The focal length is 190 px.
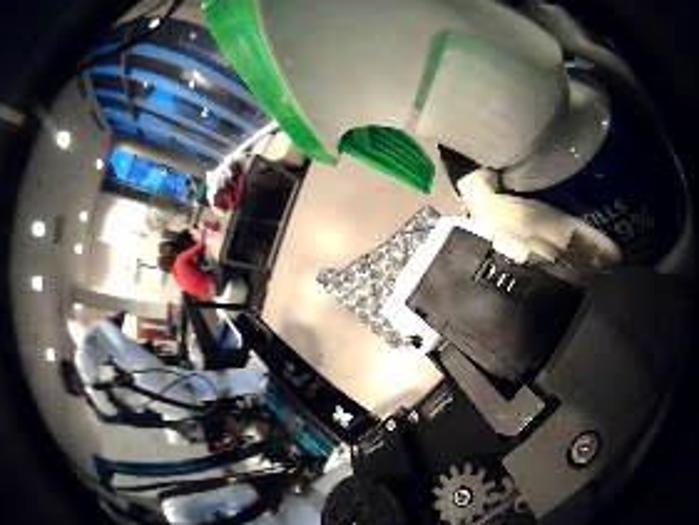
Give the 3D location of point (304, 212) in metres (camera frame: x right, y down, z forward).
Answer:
(-0.170, -0.189, 0.694)

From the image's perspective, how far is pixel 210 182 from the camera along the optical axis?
1.31m

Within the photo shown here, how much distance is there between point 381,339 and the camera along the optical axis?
1.260 ft

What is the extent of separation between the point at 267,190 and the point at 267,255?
104.8 centimetres

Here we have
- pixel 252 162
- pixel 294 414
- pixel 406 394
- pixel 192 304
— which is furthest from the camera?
pixel 252 162

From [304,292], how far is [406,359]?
1.225 ft

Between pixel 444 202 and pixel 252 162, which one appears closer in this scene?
pixel 444 202

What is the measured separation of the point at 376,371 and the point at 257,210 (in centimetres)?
262.9

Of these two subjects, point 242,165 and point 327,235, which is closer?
point 327,235

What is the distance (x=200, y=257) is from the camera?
206.8 centimetres

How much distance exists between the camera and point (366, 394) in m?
0.40

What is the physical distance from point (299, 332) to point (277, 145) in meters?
2.15

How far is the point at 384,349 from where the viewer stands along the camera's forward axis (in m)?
0.40

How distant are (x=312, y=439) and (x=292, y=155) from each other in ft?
7.05

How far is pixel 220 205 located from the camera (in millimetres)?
1311

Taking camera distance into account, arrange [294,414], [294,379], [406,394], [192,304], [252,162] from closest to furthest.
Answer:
[406,394]
[294,414]
[294,379]
[192,304]
[252,162]

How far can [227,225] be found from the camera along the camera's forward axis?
130.3 cm

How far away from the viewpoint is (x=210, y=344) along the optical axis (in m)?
0.72

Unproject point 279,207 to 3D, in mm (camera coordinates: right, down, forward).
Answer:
(-797, -629, 2044)

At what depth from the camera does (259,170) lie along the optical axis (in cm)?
282.8

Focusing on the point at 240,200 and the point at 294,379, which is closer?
the point at 294,379

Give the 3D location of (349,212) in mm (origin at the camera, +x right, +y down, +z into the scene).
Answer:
(0, -150, 558)

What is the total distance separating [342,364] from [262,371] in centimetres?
32.1
